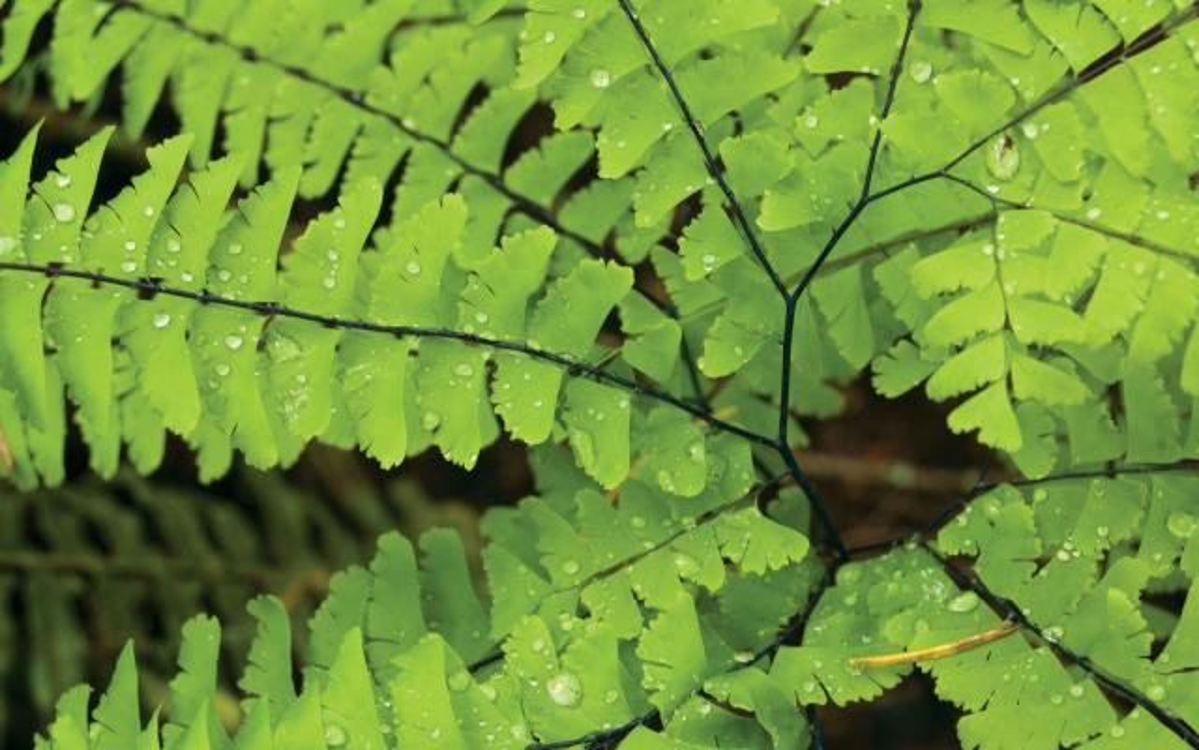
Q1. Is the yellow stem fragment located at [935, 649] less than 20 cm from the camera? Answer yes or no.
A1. no

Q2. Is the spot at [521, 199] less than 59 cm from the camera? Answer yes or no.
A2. yes

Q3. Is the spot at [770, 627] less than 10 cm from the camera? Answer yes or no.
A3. no

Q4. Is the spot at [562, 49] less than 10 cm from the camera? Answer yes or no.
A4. no

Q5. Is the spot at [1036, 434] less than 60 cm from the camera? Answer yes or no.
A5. yes

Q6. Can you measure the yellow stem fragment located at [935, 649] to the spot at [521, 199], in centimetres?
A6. roughly 11.2 cm

